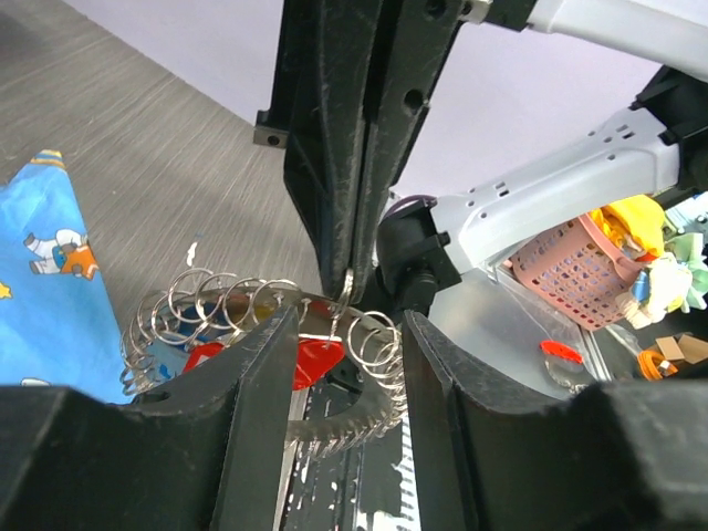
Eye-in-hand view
Operator: What's the distance to the point at <292, 506> from the camera position?
A. 33 cm B. 20 cm C. 54 cm
Robot: A
Operator: Can you measure the point at <190, 202> to the point at <308, 198>?
A. 7 cm B. 30 cm C. 11 cm D. 19 cm
Robot: B
Operator: How far is the point at <252, 73> from me, looking through this camera?
A. 62 cm B. 11 cm C. 19 cm D. 35 cm
Robot: A
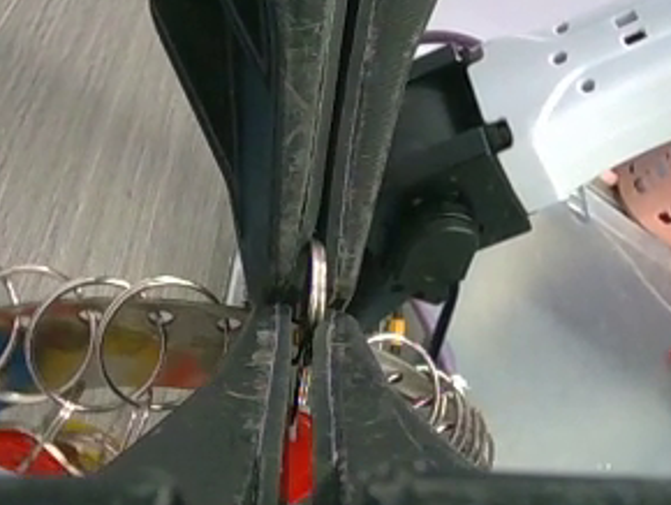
Operator: What's the distance to the point at <380, 390> from the camera position?
A. 11 cm B. 3 cm C. 19 cm D. 6 cm
Robot: A
Operator: Can you measure the point at <503, 123> to the point at <380, 390>?
A. 46 cm B. 27 cm
Robot: B
Operator: How far is the point at <371, 56> from me, looking through this camera?
A. 14 cm B. 6 cm C. 31 cm
Robot: A
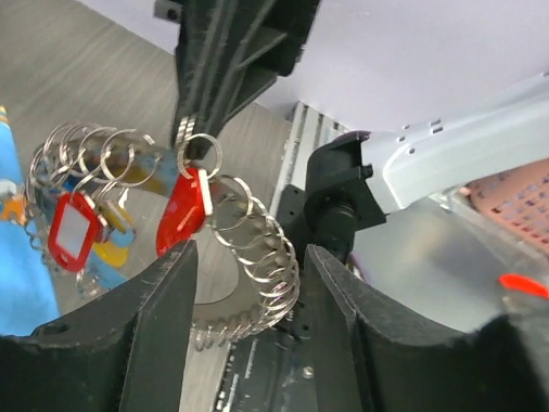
Operator: What's the distance to the point at <125, 116> from the camera position?
A. 134 cm B. 49 cm C. 82 cm
Robot: B
Operator: Can you measure the point at <125, 116> to the point at <318, 253>?
A. 74 cm B. 43 cm
Robot: B
Operator: How far is the point at <213, 78> from me, looking through this camera?
A. 16 cm B. 7 cm
Robot: A
